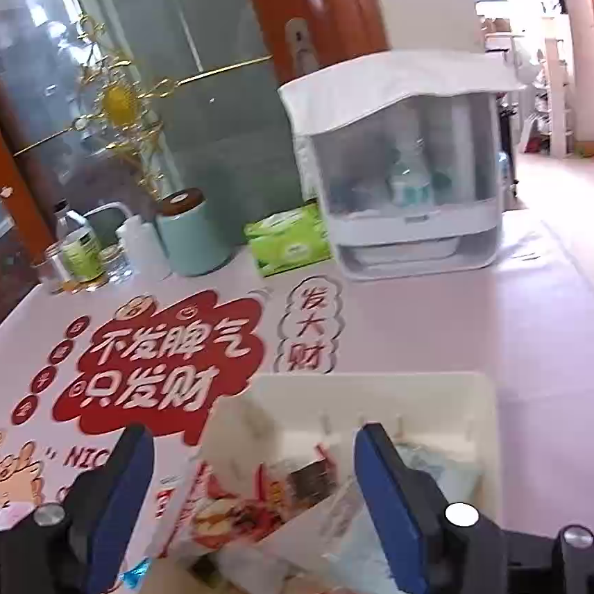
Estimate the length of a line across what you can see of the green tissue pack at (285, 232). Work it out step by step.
Actual size ~ 9.3 cm
Opposite edges: (279, 213), (297, 267)
Apparent size = sqrt((297 - 279)**2 + (267 - 213)**2) = 57 px
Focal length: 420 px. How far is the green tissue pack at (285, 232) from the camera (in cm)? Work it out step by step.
Depth = focal length * actual size / apparent size = 420 * 9.3 / 57 = 68.5 cm
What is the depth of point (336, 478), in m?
0.362
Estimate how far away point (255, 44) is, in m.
0.588
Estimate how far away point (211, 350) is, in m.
0.584
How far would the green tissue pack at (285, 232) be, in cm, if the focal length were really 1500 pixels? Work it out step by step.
Depth = focal length * actual size / apparent size = 1500 * 9.3 / 57 = 244.7 cm
